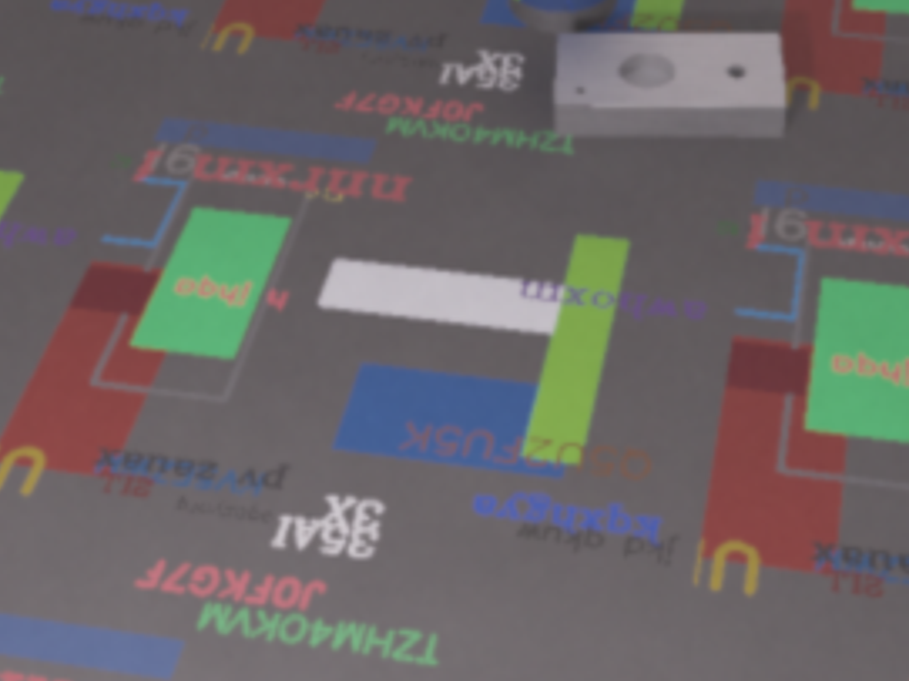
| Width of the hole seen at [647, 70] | 3.1 cm |
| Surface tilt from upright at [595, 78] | 89 degrees |
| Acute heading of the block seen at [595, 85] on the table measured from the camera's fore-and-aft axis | 82 degrees |
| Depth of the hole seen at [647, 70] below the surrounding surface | 1.1 cm |
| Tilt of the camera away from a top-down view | 44 degrees |
